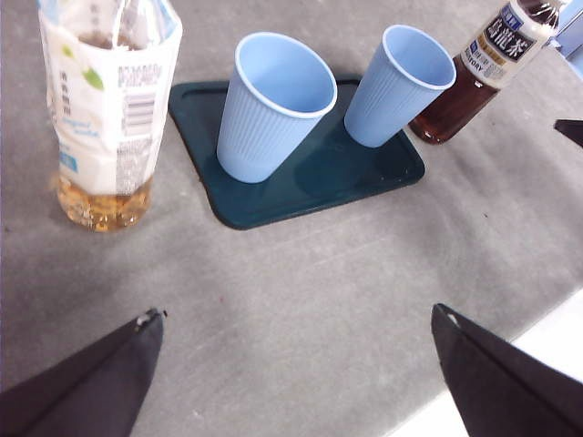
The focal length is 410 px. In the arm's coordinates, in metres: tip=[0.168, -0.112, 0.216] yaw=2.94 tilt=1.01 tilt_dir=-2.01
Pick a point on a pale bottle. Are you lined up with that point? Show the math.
Pale bottle: pixel (110, 109)
Going straight down, the gripper lands at: (196, 425)
Gap right in the image: about -0.082 m
Gap up in the image: about 0.117 m
Image right, in the arm's axes = (cos(yaw), sin(yaw)) = (cos(2.94), sin(2.94)) = (-0.980, 0.200)
Image up, in the arm's axes = (-sin(yaw), cos(yaw)) = (-0.200, -0.980)
Move = gap right * image right + gap up * image up = -0.082 * (-0.980, 0.200) + 0.117 * (-0.200, -0.980) = (0.057, -0.131) m
Target = tip + move = (0.168, -0.112) + (0.057, -0.131) = (0.225, -0.243) m
Length of the move = sqrt(0.057^2 + (-0.131)^2) = 0.143 m
Lined up (within 0.02 m)? 0.143 >= 0.02, so no
